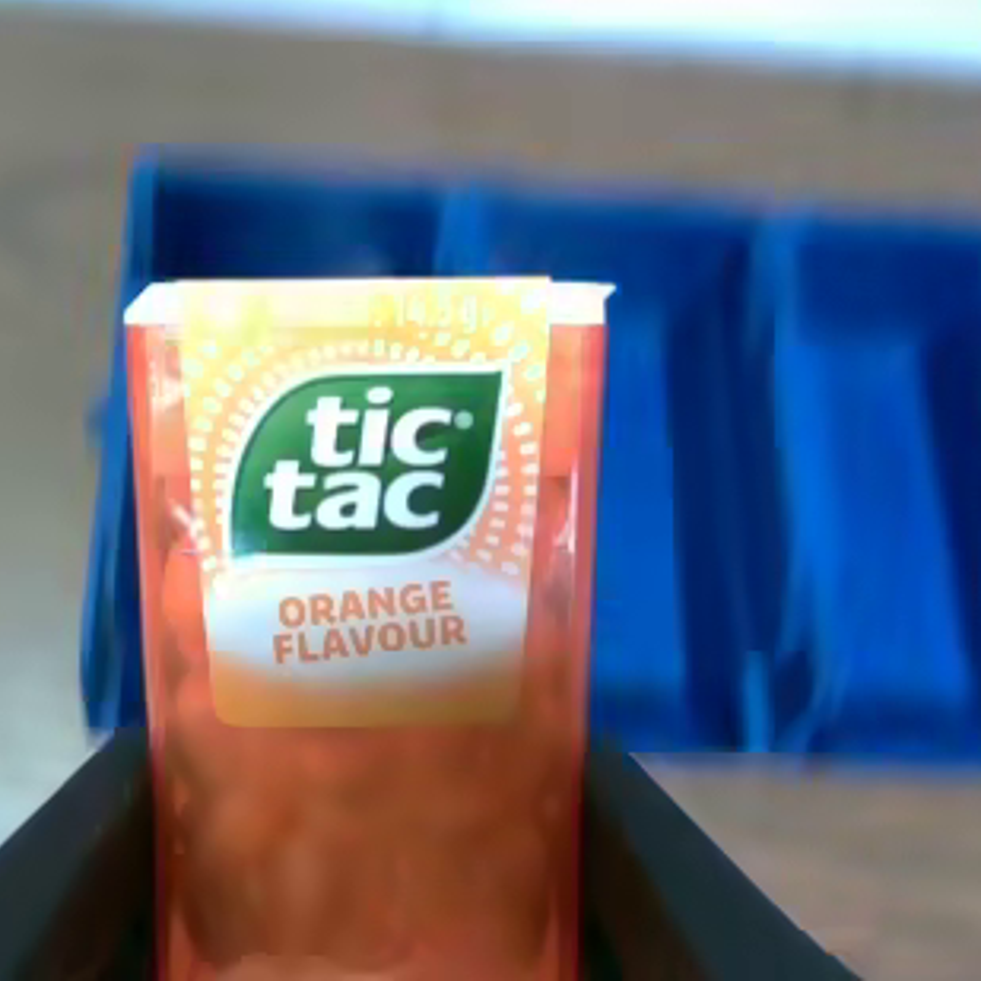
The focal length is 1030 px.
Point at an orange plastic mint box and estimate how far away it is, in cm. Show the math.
Position in the image: (363, 411)
Endpoints: (144, 630), (588, 630)
Span in the image = 588 - 144 = 444 px
True span ≈ 3.6 cm
Depth = focal length · true span / span in the image = 1030 · 3.6 / 444 = 8.4 cm
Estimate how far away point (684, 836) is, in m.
0.07
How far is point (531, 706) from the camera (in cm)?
8.1
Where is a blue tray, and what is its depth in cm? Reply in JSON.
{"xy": [871, 566], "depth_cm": 35.5}
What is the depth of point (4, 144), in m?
0.38
